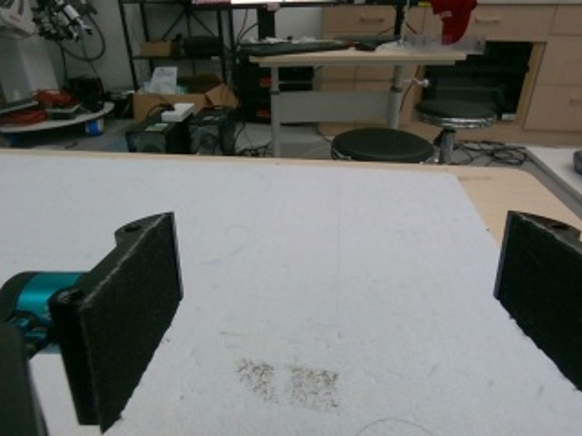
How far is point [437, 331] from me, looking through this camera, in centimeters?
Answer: Maybe 22 centimeters.
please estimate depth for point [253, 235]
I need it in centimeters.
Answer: 32 centimeters or so.
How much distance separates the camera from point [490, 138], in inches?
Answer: Maybe 105 inches.
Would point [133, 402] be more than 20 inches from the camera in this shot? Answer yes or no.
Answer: no
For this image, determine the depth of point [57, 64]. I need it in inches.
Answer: It's roughly 122 inches from the lens.
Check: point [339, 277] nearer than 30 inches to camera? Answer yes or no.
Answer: yes
